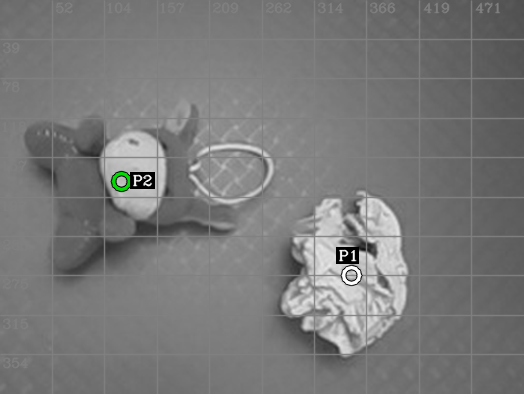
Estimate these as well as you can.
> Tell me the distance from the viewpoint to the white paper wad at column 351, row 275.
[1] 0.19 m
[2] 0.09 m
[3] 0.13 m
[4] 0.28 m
[4] 0.28 m
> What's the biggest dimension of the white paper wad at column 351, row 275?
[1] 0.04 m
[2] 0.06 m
[2] 0.06 m
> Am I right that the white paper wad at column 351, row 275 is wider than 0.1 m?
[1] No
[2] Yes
[1] No
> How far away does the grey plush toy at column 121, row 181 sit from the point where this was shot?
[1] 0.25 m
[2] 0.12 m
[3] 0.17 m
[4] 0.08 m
[1] 0.25 m
